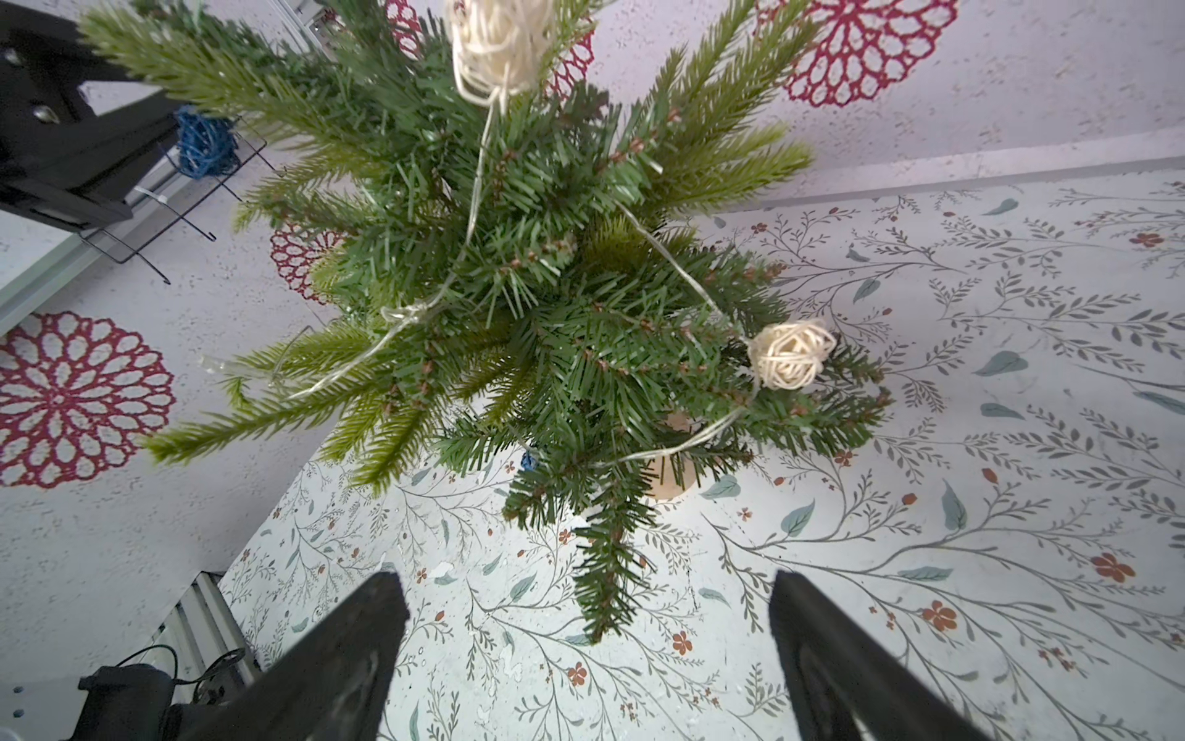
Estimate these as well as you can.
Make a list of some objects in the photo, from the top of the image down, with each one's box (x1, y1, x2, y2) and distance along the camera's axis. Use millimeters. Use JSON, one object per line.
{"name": "green artificial christmas tree", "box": [81, 0, 888, 642], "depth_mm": 156}
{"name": "white rattan ball", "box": [445, 0, 554, 113], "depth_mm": 101}
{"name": "white rattan ball", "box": [749, 320, 836, 390], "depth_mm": 165}

